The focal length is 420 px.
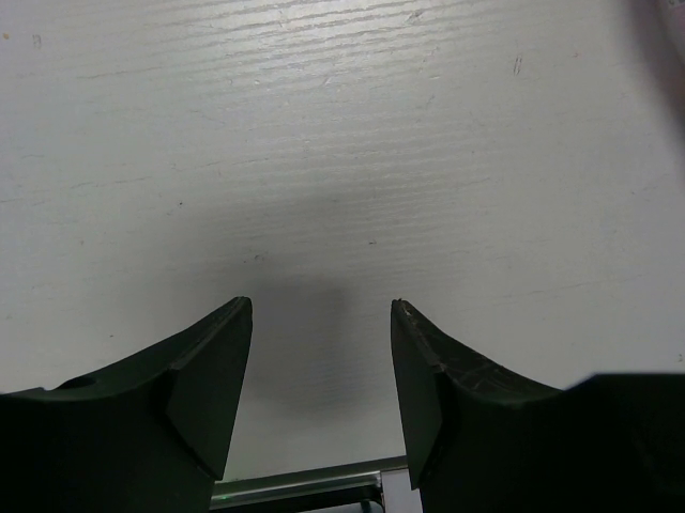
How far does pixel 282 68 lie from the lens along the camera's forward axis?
175 mm

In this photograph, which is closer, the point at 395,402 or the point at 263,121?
the point at 263,121

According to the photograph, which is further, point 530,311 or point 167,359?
point 530,311

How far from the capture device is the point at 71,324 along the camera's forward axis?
8.13 inches

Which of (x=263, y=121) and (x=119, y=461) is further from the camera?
(x=263, y=121)

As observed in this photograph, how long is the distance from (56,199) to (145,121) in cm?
5.5

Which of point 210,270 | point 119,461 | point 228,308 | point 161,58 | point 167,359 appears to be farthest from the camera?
point 210,270

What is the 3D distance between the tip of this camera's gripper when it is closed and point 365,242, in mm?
61

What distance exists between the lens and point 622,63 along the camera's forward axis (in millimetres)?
182

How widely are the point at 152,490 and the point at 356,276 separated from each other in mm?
143

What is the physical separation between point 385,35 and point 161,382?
0.522 feet

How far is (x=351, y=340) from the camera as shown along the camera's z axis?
0.219 metres

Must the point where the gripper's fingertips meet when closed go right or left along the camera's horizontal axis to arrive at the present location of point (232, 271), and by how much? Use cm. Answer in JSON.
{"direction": "left", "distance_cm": 4.4}

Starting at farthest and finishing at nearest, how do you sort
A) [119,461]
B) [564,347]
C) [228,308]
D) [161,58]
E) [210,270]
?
[564,347] > [210,270] > [161,58] > [228,308] > [119,461]

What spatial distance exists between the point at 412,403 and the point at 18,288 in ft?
0.645

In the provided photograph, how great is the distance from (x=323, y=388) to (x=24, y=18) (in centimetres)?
21.1

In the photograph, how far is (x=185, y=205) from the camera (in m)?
0.191

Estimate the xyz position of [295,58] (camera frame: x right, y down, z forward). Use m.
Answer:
(-0.016, -0.084, 0.174)

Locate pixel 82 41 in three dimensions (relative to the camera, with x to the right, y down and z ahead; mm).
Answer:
(-101, -88, 167)

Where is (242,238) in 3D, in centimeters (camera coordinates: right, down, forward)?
(-4.3, -1.0, 19.7)

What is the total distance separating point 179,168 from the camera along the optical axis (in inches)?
7.29

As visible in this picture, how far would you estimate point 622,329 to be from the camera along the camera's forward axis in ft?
0.743

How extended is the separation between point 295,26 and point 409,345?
0.453ft

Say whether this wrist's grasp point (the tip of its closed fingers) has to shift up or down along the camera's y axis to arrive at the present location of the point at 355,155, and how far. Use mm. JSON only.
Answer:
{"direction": "up", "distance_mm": 64}

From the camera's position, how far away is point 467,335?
0.222 m

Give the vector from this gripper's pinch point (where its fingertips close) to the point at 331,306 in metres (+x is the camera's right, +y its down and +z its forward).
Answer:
(0.004, 0.006, 0.062)

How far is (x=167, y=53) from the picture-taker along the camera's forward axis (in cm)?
17.0
